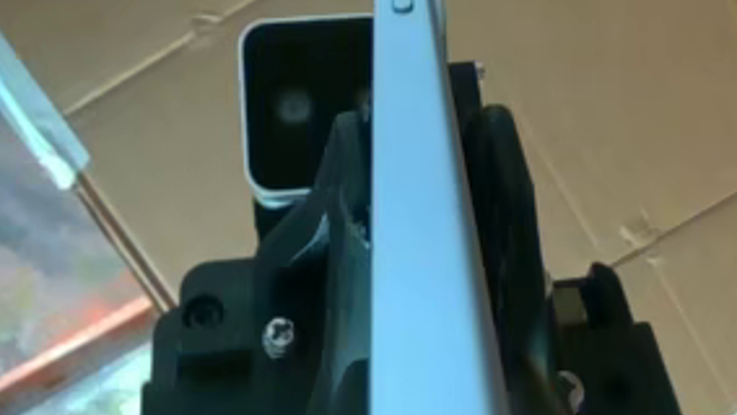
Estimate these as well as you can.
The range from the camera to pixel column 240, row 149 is 78.1 cm.
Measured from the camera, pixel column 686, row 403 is 84.3 cm away.
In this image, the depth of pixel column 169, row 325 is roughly 17.3 cm.
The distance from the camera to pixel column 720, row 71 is 73.9 cm.
